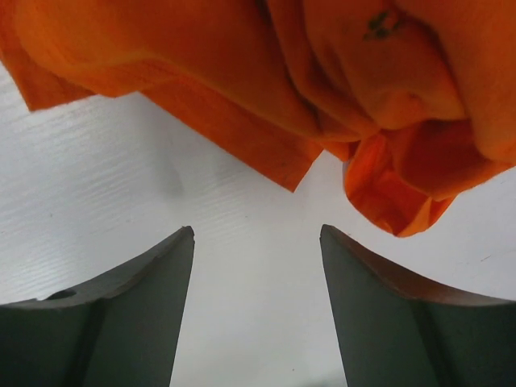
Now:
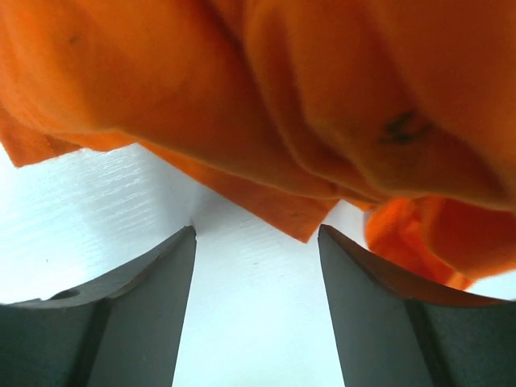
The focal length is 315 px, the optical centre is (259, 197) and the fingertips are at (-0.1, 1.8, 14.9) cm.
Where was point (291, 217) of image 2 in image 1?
[280, 166]
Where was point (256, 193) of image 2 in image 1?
[249, 143]
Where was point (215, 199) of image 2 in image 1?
[211, 149]
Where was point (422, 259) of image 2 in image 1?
[395, 203]
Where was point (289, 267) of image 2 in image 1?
[278, 220]
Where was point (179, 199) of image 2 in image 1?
[177, 150]
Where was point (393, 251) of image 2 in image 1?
[371, 198]
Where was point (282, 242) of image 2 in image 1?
[272, 193]
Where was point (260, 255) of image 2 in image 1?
[251, 207]
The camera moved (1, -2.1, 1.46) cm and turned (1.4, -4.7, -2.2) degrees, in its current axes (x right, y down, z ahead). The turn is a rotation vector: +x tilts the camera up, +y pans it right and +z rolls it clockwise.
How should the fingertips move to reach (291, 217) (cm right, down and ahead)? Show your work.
Match in image 1: (280, 166)
Lens distortion: small
With the camera's turn undone = (280, 166) rotated by (-1.4, 4.7, 2.2) degrees = (307, 175)
Disparity in y = 175 - 217 = -42 px
Pixels from centre = 175 - 197 = -22 px
Depth = (focal length × move down - pixels from centre × move ahead) / disparity = (315 × (-2.1) - (-22) × 1.46) / (-42) = (-661.5 - (-32.12)) / (-42) = -629.38 / (-42) = 15.0 cm
Right of the camera = (x - centre x) × depth / focal length = (291 - 259) × 15.0 / 315 = 1.5 cm
Down from the camera = (y - centre y) × depth / focal length = (217 - 197) × 15.0 / 315 = 1.0 cm
From the fingertips = (right, down, depth) - fingertips = (1.5, 1.0, 15.0) - (-0.1, 1.8, 14.9) = (1.6, -0.8, 0.1) cm
Between the fingers? maybe
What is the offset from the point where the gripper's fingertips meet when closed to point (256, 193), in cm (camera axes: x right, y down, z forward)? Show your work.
Match in image 1: (249, 143)
Lens distortion: small
With the camera's turn undone = (249, 143) rotated by (-1.4, 4.7, 2.2) degrees = (277, 151)
Disparity in y = 151 - 193 = -42 px
Pixels from centre = 151 - 197 = -46 px
Depth = (focal length × move down - pixels from centre × move ahead) / disparity = (315 × (-2.1) - (-46) × 1.46) / (-42) = (-661.5 - (-67.16)) / (-42) = -594.34 / (-42) = 14.2 cm
Right of the camera = (x - centre x) × depth / focal length = (256 - 259) × 14.2 / 315 = -0.1 cm
Down from the camera = (y - centre y) × depth / focal length = (193 - 197) × 14.2 / 315 = -0.2 cm
From the fingertips = (right, down, depth) - fingertips = (-0.1, -0.2, 14.2) - (-0.1, 1.8, 14.9) = (0.0, -2.0, -0.7) cm
Between the fingers? maybe
